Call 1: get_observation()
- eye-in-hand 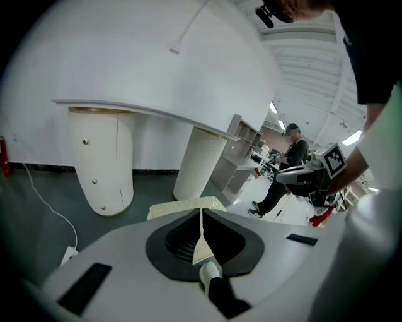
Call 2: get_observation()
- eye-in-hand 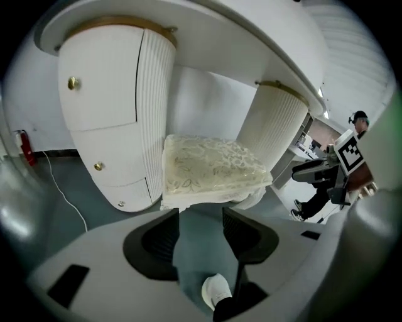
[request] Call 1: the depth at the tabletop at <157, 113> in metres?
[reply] 0.336
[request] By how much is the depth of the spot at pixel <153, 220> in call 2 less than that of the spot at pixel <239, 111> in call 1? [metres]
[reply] 1.024
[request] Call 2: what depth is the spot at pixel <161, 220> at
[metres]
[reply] 0.064
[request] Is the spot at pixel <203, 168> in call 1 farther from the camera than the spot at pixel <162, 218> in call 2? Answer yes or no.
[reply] yes
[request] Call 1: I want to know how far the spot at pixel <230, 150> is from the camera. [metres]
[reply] 1.501
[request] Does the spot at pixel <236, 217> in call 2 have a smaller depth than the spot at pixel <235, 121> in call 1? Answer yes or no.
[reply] yes
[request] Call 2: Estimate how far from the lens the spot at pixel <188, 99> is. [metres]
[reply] 0.610
